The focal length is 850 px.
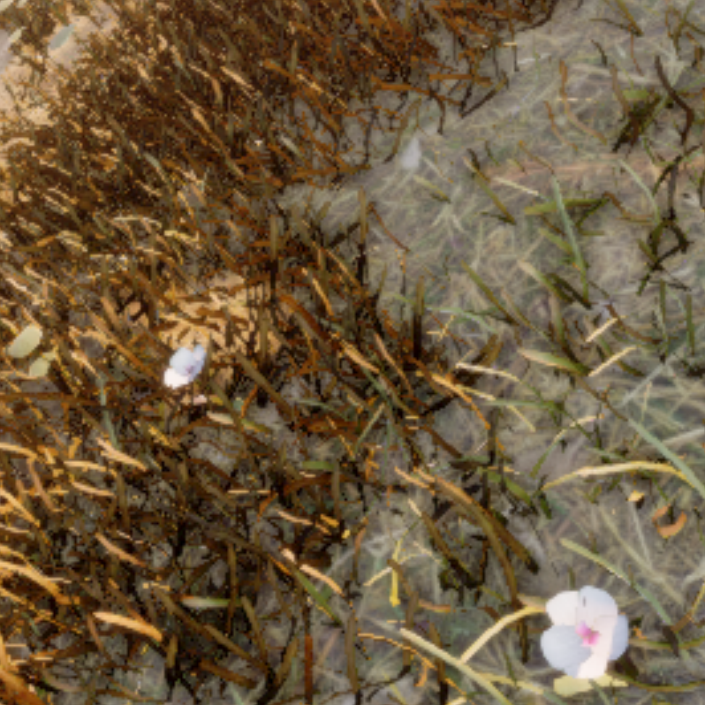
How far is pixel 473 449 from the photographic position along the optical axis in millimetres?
2967

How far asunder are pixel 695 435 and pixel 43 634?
2542 millimetres

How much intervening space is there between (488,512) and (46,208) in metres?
4.23

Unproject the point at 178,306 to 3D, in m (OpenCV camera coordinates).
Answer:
(-0.92, -0.26, 4.41)

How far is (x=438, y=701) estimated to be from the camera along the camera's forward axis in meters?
2.56

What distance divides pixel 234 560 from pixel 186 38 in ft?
14.1

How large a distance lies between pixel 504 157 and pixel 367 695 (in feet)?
7.44

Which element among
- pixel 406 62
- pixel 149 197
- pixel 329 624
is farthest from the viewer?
pixel 149 197

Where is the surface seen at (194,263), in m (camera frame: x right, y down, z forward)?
(-0.87, -0.50, 4.56)

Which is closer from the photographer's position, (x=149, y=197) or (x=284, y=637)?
(x=284, y=637)

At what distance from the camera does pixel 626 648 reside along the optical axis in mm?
2215

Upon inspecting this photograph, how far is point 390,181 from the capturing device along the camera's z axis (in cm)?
407

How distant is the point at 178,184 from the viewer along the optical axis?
5082 millimetres

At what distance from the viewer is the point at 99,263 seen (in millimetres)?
4560

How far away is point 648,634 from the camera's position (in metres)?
2.36

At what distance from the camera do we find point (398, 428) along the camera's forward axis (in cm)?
287

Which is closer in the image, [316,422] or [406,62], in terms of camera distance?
[316,422]

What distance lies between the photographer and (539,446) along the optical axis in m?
2.84

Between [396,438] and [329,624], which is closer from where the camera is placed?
[329,624]

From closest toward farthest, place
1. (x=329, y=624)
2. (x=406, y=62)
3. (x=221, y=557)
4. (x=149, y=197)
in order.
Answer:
(x=329, y=624) → (x=221, y=557) → (x=406, y=62) → (x=149, y=197)

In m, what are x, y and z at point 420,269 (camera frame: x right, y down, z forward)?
(0.28, -0.37, 3.61)

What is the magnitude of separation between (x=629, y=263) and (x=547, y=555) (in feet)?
3.60

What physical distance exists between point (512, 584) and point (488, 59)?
2832 millimetres
